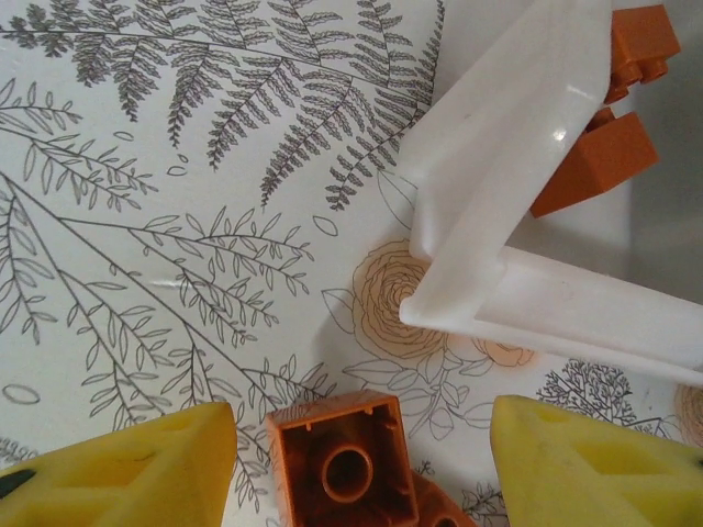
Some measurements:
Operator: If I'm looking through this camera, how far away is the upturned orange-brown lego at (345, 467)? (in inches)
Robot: ~4.3 in
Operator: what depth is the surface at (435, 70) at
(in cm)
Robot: ~16.1 cm
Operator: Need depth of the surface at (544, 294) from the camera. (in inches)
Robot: ~4.3 in
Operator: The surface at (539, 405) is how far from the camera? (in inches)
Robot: ~3.3 in
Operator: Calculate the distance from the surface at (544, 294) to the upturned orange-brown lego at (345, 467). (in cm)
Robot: ~6.7 cm
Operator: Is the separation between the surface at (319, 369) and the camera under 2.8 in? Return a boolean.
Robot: False
